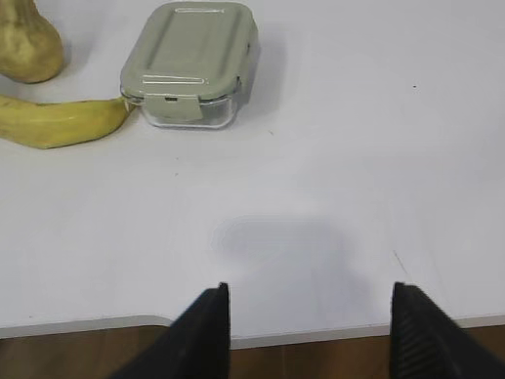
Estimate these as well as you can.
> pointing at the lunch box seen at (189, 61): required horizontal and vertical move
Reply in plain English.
The move is 97mm left and 23mm up.
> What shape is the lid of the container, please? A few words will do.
Rectangular with rounded corners
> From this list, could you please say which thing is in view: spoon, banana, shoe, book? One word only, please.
Banana
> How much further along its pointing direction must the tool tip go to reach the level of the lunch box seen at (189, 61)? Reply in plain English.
Close to 341mm.
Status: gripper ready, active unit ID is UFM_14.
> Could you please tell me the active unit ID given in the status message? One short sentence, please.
The active unit ID is UFM_14.
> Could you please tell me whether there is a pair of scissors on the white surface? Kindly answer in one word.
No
